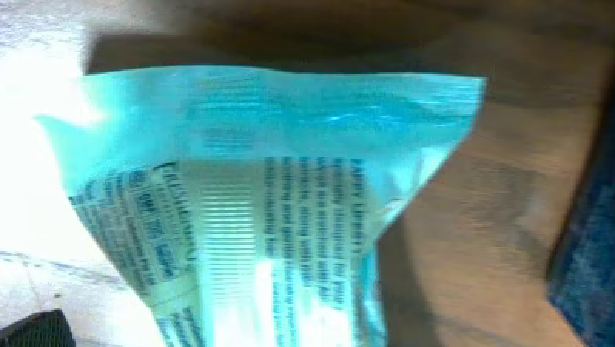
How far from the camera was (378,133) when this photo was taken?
3.77 inches

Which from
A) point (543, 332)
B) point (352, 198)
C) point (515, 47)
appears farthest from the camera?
point (543, 332)

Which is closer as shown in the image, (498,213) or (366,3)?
(366,3)

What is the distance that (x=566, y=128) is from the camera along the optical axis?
12.0 cm

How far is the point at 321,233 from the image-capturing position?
0.090 m

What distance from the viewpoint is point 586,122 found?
0.391 feet

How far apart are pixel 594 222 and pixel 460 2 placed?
63 mm

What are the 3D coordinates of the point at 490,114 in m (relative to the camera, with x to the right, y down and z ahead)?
(0.045, -0.014, 0.118)

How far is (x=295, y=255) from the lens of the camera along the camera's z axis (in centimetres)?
9.0

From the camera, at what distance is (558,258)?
0.129m

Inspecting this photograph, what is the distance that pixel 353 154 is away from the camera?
0.304 feet

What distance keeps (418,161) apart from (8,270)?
3.95 inches

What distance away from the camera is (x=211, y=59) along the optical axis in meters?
0.110

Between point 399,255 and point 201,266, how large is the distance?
58 millimetres

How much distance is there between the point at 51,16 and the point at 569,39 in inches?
4.44

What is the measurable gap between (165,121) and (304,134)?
0.087ft

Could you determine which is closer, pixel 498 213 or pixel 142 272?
pixel 142 272

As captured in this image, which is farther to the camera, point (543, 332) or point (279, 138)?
point (543, 332)

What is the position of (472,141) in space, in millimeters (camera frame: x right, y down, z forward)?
(41, -8, 120)

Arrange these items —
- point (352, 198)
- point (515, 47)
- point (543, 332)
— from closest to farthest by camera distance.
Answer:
point (352, 198)
point (515, 47)
point (543, 332)

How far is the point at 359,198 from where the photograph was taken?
91 mm

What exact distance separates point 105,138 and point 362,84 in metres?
0.050

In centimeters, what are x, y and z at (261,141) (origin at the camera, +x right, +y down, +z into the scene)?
(-0.8, -0.6, 9.4)
